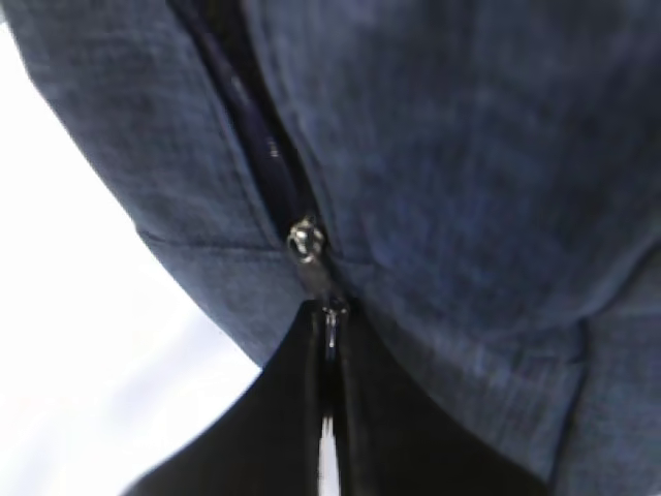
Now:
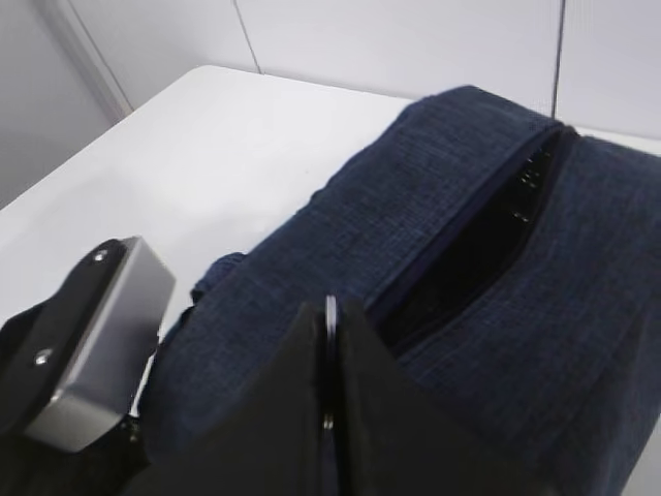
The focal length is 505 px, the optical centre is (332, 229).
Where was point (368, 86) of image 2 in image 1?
out of view
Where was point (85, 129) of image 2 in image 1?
out of view
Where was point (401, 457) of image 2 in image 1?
on the gripper
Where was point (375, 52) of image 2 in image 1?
out of view
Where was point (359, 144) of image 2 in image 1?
out of view
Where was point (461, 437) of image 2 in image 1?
on the gripper
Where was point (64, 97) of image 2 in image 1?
out of view
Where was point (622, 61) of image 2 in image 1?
out of view
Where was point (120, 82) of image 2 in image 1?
out of view
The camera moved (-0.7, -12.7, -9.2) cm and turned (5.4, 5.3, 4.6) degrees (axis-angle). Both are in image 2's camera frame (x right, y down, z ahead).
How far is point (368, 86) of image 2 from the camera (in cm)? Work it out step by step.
Same point in image 1: out of view, so can't triangulate
Depth by eye ≈ 60.2 cm
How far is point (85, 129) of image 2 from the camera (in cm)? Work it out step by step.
Same point in image 1: out of view, so can't triangulate
Depth by eye ≈ 107.5 cm
